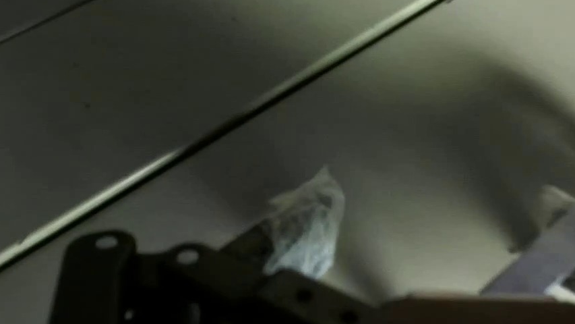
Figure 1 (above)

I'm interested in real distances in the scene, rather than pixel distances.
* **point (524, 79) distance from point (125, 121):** 14.8 cm.
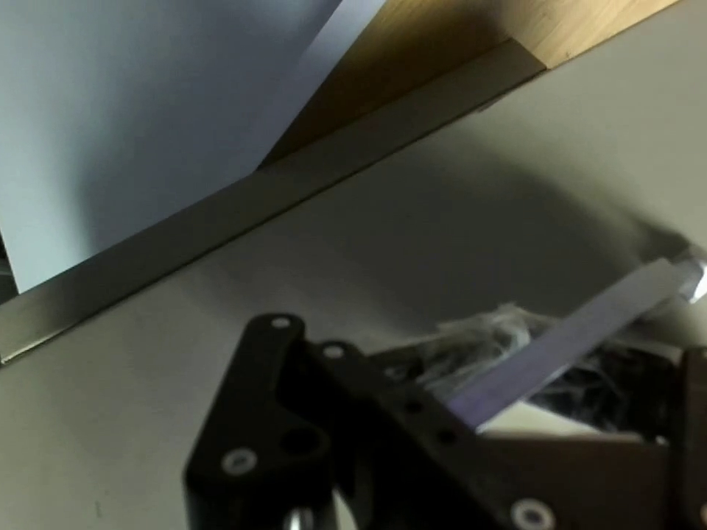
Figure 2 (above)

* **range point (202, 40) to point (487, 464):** 35.4 cm.
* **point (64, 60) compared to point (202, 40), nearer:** Point (202, 40).
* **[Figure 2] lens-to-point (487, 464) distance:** 7.8 cm.
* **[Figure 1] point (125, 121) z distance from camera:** 18.3 cm.
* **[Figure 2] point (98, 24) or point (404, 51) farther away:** Point (98, 24).
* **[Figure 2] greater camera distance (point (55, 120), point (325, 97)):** Point (55, 120).
